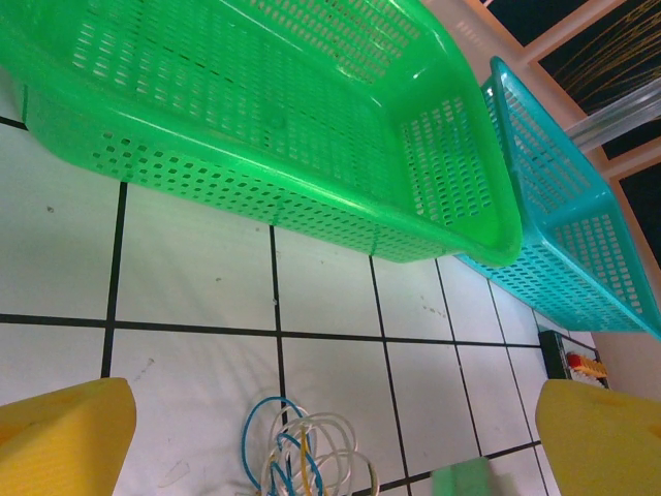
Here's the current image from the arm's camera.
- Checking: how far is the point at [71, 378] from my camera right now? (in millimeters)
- 181 millimeters
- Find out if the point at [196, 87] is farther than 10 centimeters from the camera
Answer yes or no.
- yes
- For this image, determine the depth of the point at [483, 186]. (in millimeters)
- 361 millimeters
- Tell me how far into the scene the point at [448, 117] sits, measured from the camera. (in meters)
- 0.406 meters
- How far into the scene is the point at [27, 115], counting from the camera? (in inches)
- 7.7 inches
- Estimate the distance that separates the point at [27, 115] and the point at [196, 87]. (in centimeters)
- 11.7 centimeters
